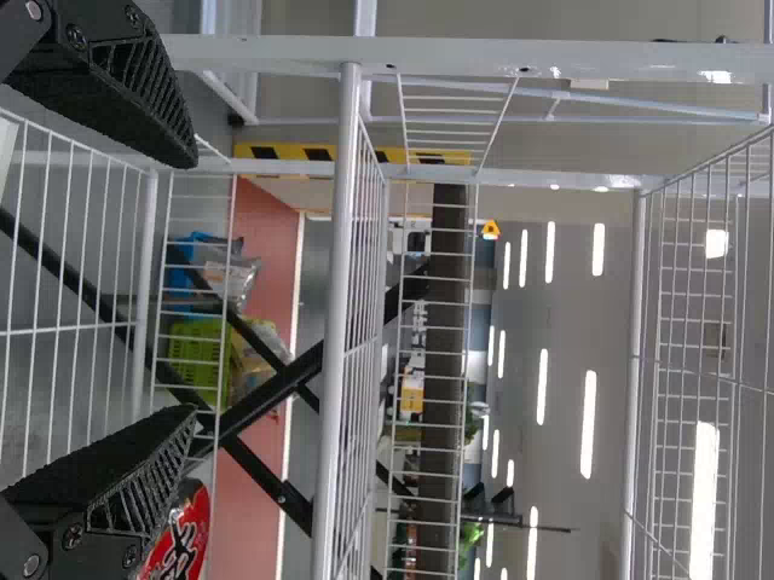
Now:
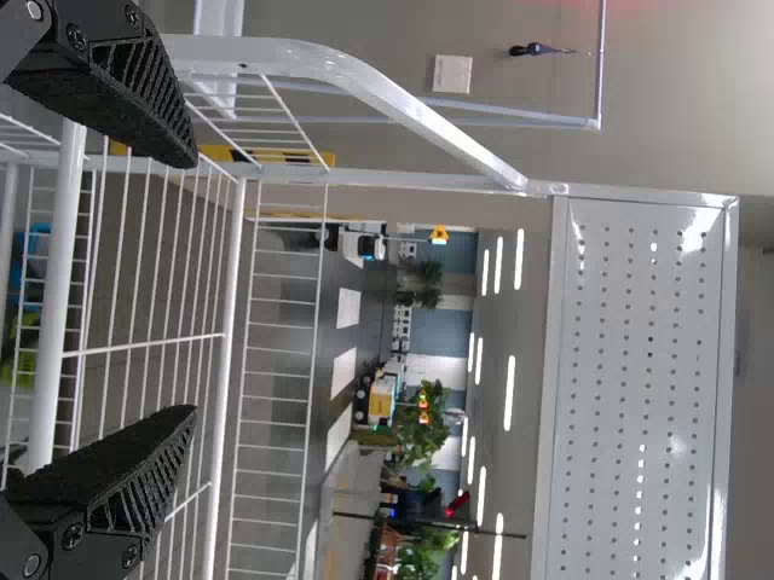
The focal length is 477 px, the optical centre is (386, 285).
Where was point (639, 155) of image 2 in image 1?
[666, 142]
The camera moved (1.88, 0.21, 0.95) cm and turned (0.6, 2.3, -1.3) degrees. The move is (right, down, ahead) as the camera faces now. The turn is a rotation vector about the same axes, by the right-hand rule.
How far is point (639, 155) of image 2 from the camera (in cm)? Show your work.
Same point in image 1: (666, 142)
Lens distortion: small
With the camera's turn undone = (666, 142) rotated by (-0.6, -2.3, 1.3) degrees = (643, 157)
Disparity in x = 643 - 639 = 4 px, too small to triangulate
Estimated depth ≈ 146.9 cm
